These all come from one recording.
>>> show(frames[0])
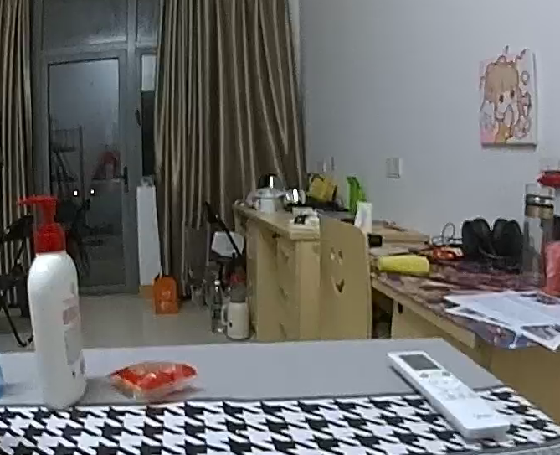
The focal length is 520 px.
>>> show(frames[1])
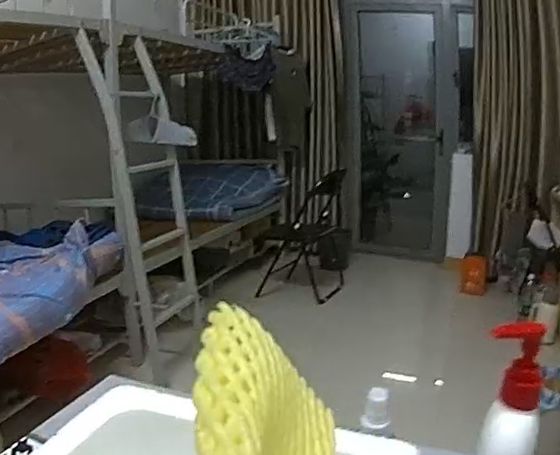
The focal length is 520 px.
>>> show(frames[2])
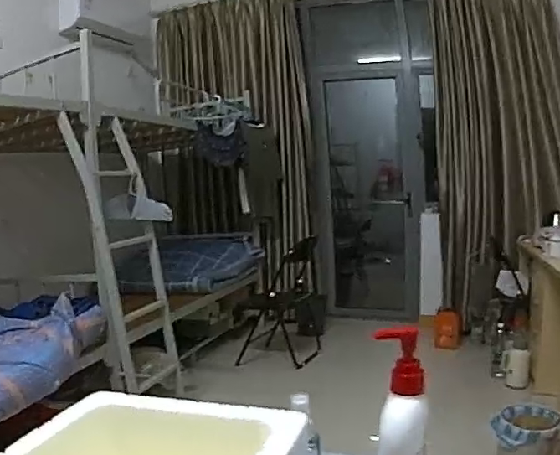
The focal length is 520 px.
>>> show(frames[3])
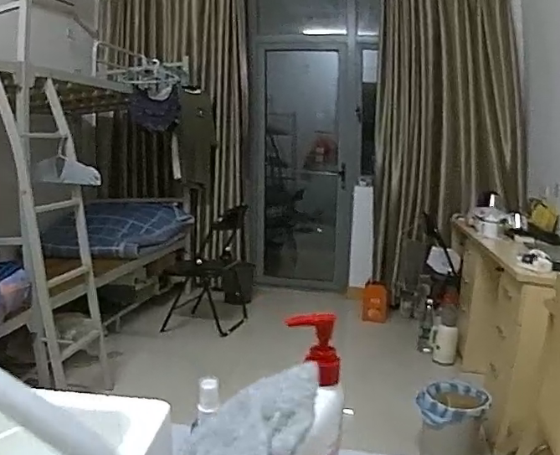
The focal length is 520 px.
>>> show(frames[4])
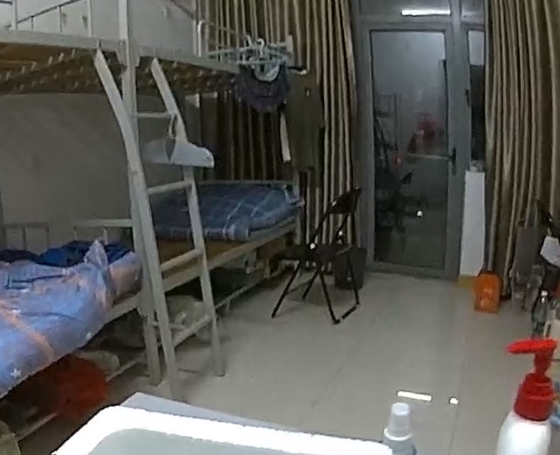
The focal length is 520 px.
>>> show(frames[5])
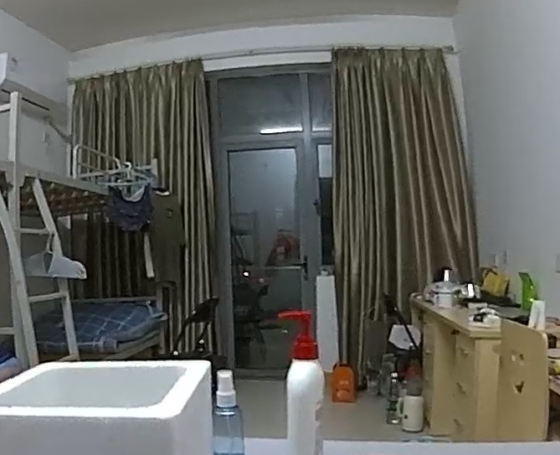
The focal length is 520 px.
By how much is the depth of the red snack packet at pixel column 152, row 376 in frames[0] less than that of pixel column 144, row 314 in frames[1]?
1.4 m

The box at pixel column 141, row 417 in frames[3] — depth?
0.3 m

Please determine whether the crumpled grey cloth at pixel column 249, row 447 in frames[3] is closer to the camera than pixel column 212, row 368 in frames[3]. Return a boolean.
true

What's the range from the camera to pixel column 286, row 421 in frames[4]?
1.9 m

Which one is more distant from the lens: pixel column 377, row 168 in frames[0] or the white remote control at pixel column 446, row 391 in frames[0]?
pixel column 377, row 168 in frames[0]

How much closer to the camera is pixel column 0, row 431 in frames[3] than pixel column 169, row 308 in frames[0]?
3.1 m

